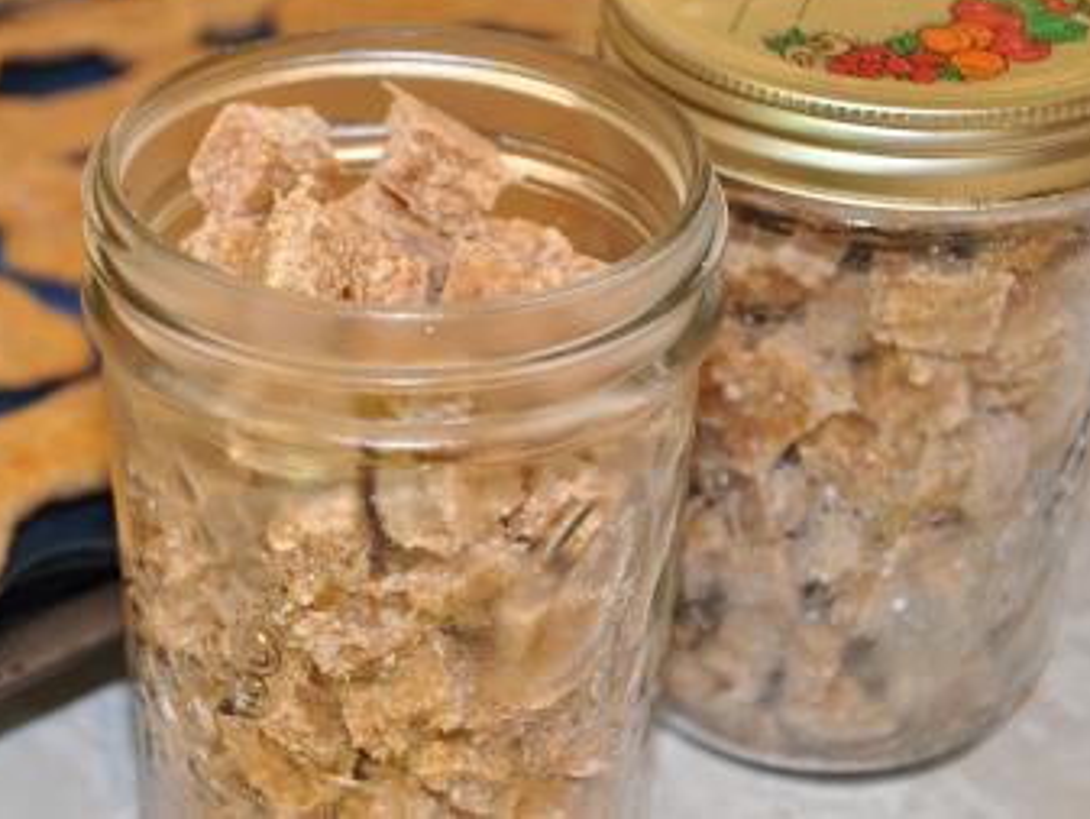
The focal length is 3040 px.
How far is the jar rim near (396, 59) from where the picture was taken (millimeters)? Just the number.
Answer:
368
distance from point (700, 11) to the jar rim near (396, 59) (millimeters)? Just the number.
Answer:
38
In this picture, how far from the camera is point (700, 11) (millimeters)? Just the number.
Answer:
373
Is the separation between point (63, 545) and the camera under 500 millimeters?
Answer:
Yep
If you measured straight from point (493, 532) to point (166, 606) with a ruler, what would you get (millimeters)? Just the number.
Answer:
44
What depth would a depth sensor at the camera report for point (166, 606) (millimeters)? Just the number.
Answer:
347
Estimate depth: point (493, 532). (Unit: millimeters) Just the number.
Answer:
325
